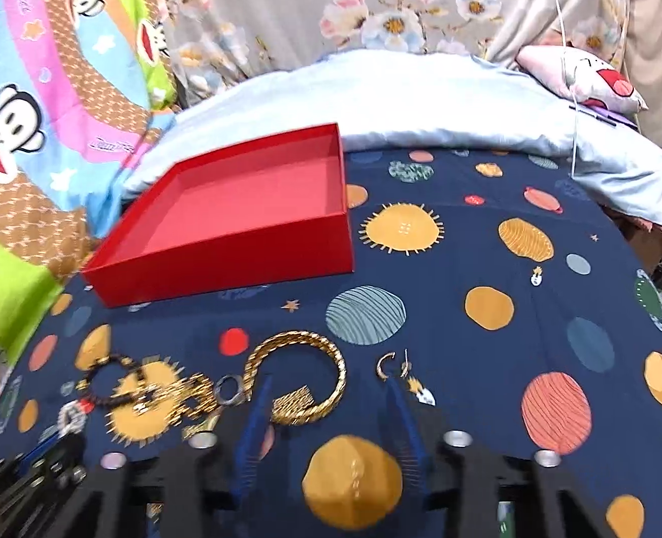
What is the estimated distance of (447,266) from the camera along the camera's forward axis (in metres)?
0.215

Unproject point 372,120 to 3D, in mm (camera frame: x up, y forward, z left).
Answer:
(214, 409, -58)

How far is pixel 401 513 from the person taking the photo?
0.341 feet

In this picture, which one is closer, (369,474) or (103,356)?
(369,474)

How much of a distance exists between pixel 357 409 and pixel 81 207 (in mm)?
496

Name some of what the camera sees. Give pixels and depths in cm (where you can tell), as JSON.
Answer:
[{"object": "gold bangle", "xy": [304, 383]}, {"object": "box", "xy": [228, 247], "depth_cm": 20.4}, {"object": "hoop earring", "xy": [392, 365]}]

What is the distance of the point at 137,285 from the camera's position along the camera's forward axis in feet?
0.742

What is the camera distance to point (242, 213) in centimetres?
32.4

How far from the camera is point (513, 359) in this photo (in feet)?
0.496

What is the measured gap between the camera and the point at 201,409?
0.524 ft

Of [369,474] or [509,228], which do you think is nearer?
[369,474]

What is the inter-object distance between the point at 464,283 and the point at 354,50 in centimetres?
108.9

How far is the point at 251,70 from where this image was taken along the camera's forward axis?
39.08 inches

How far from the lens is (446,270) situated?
0.213 meters

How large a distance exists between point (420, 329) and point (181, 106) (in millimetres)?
1134

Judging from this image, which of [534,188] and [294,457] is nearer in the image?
[294,457]

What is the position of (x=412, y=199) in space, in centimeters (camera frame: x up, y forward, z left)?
(6.8, 29.1, -7.8)

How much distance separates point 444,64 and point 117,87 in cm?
97.1
